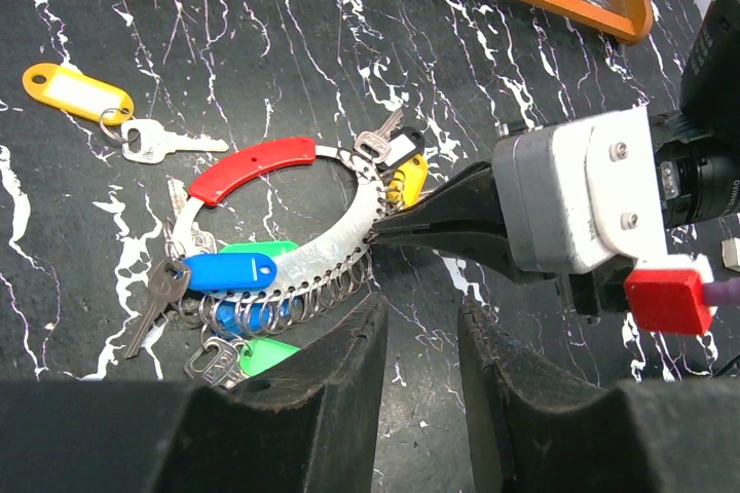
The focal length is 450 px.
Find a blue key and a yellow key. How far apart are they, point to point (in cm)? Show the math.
Blue key: at (237, 272), depth: about 23.5 cm
Yellow key: at (59, 86), depth: about 22.8 cm
Offset in the image plane: about 13.3 cm
Depth offset = 23.5 - 22.8 = 0.7 cm
Total distance = sqrt(offset in the image plane^2 + depth offset^2) = sqrt(13.3^2 + 0.7^2) = 13.3 cm
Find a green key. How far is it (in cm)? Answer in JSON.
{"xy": [264, 351], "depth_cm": 24.9}
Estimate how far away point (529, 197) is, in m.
0.13
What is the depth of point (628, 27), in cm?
46.6
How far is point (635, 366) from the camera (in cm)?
38.7
